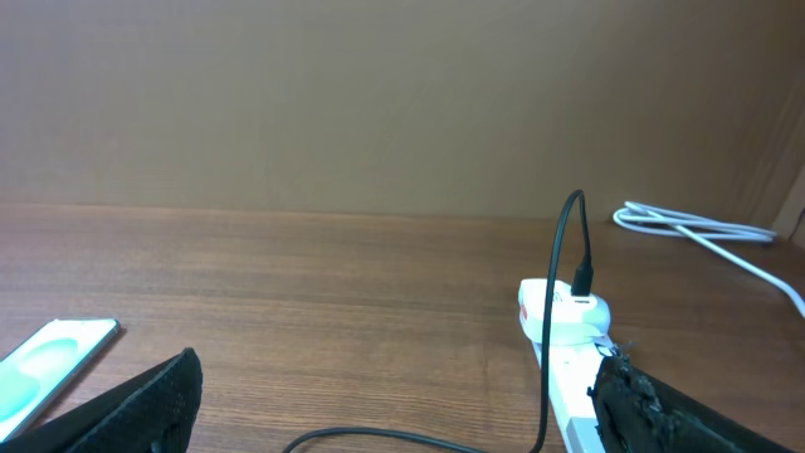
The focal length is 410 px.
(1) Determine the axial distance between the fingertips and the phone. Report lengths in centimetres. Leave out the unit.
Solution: 19.2
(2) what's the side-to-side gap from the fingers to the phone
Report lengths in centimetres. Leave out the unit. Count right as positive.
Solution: -29.3
